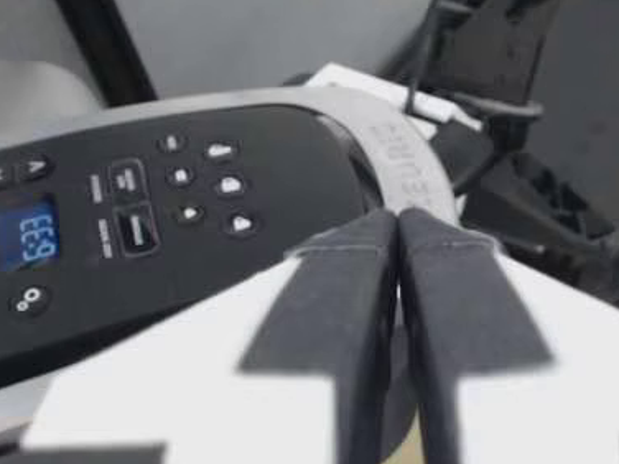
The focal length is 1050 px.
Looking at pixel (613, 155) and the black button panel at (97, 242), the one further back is pixel (613, 155).
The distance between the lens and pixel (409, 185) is 317mm.
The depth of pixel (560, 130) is 677mm.
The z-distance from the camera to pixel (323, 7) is 667mm.
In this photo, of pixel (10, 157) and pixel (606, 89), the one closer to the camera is pixel (10, 157).
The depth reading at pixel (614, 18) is 729mm.
